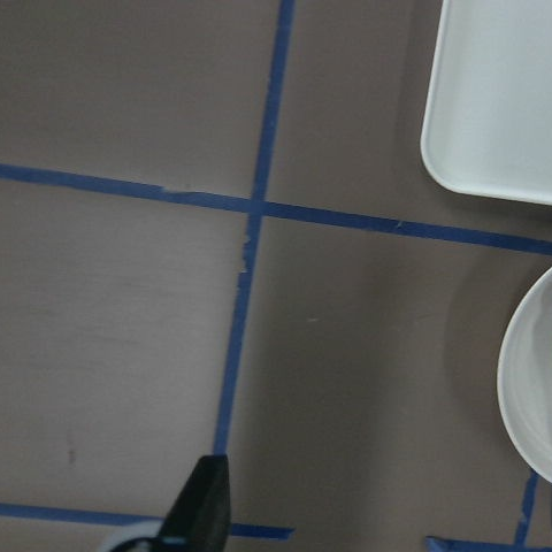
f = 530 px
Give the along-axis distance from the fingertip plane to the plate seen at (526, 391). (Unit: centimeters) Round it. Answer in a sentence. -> For the fingertips to be even with the plate seen at (526, 391), the arm must advance 23cm.
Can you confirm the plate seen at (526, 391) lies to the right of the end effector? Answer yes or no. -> Yes
